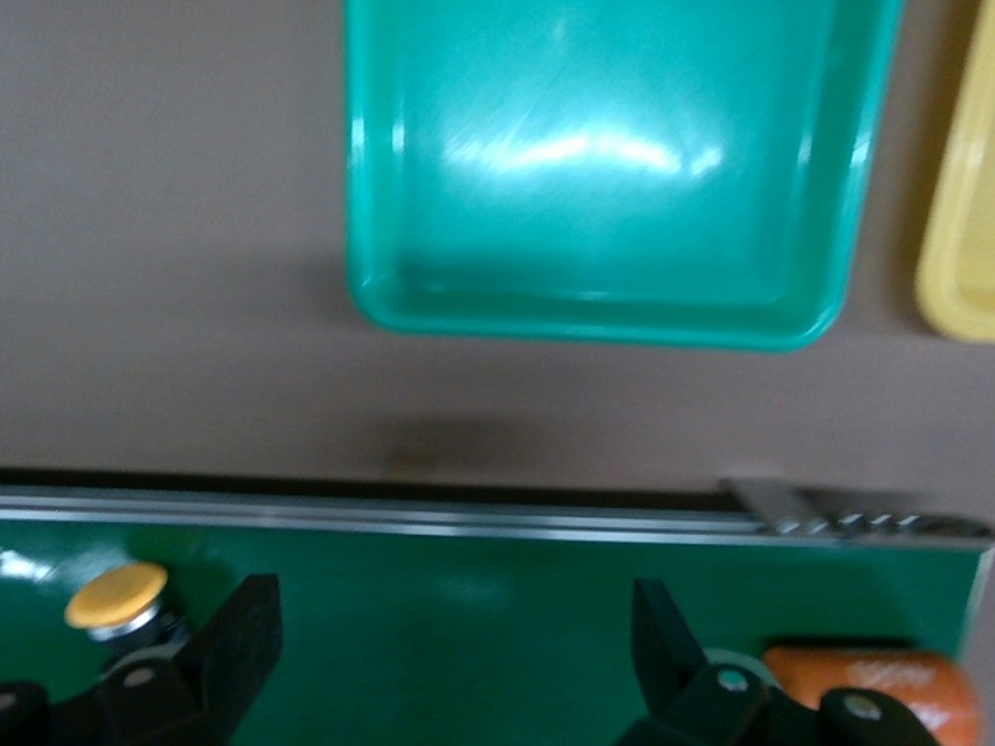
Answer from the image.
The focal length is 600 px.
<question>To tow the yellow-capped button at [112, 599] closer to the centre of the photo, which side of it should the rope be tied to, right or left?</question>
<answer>right</answer>
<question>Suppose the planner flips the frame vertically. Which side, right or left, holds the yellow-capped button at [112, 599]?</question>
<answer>left</answer>
